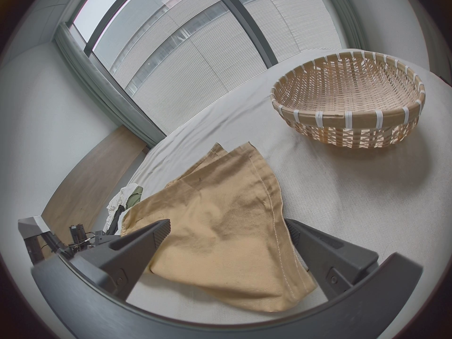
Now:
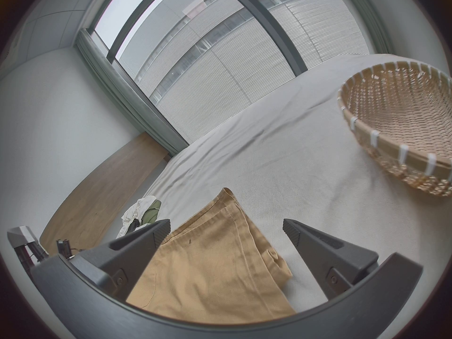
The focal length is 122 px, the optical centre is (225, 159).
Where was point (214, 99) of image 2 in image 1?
[189, 90]
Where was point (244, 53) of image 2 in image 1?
[219, 46]
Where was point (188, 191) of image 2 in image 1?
[166, 172]
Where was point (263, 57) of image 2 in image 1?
[237, 50]
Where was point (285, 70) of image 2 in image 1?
[258, 62]
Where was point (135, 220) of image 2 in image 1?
[120, 206]
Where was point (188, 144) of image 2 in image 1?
[165, 135]
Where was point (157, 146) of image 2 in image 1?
[135, 138]
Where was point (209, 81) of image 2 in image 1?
[185, 73]
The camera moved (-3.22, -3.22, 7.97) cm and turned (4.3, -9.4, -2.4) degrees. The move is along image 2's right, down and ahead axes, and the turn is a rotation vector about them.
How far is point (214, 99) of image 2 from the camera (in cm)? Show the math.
Same point in image 1: (189, 90)
Lens distortion: too large to triangulate
Estimated depth ≈ 112.0 cm
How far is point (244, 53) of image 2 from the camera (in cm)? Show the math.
Same point in image 1: (219, 46)
Lens distortion: too large to triangulate
Estimated depth ≈ 85.0 cm
